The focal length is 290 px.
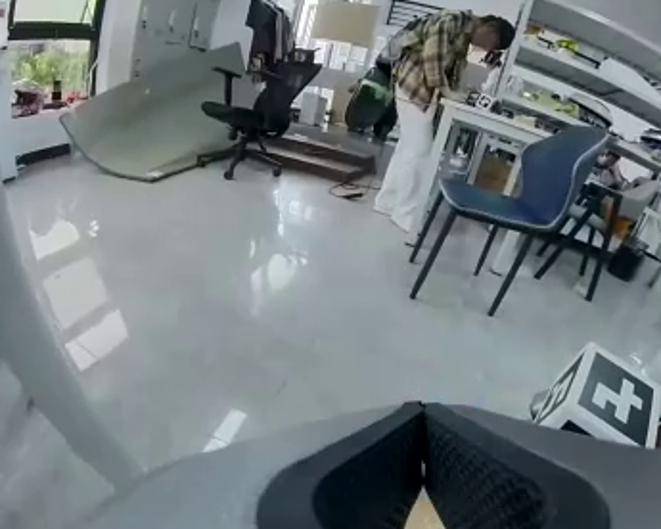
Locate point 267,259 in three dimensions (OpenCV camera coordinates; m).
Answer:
(-0.257, -0.019, 1.220)

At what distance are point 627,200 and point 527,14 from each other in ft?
5.145

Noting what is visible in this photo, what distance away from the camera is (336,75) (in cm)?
405.0

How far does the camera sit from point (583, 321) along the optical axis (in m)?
1.033

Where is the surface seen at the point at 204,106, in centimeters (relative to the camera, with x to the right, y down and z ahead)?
(-99.4, -114.8, 205.6)

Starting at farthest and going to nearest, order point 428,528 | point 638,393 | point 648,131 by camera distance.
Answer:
1. point 648,131
2. point 428,528
3. point 638,393

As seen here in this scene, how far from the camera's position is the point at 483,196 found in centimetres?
100.6

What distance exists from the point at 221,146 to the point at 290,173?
0.650 metres

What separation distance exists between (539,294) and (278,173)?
200.8 centimetres

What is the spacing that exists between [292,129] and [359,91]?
1.675 m

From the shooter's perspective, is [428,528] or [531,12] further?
[531,12]

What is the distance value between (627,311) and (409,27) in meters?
2.173

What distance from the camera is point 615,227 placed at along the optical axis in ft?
3.404

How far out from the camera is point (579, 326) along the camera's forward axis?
0.993m

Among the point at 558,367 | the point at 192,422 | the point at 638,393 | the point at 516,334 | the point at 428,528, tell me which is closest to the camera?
the point at 638,393

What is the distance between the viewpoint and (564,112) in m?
1.520

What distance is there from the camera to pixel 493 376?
2.471ft

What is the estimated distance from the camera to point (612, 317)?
1.080m

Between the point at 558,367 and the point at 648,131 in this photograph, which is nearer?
the point at 558,367

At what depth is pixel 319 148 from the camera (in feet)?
8.918

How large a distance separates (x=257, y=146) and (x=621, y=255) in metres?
3.313

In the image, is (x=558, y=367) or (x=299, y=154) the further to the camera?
(x=299, y=154)

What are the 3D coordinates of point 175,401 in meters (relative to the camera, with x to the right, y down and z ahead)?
(-0.370, 0.307, 0.640)
